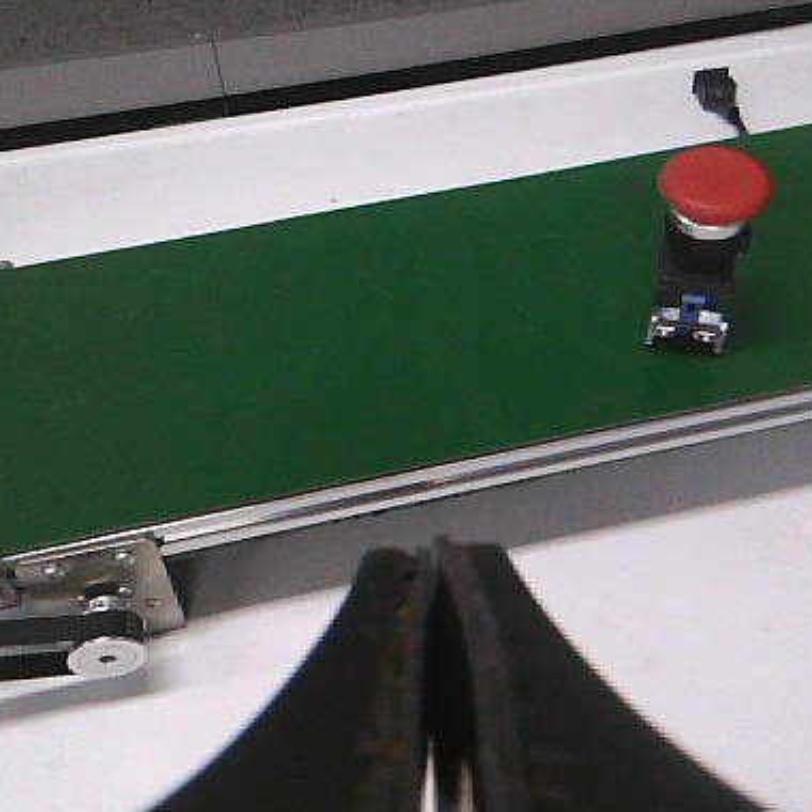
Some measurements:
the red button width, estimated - 1.5 in
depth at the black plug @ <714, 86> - 24.5 in
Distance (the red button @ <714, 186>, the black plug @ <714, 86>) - 10.9 in
